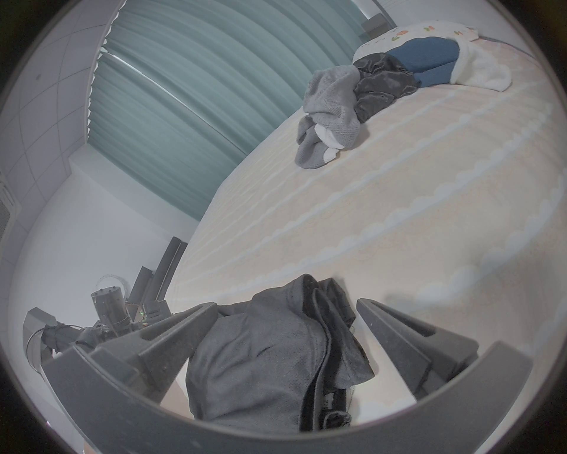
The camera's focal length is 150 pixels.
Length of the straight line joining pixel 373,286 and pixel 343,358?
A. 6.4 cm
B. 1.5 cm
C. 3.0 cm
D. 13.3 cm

A

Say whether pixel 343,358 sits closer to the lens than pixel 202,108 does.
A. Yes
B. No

A

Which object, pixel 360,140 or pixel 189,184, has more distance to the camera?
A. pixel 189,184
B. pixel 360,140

A

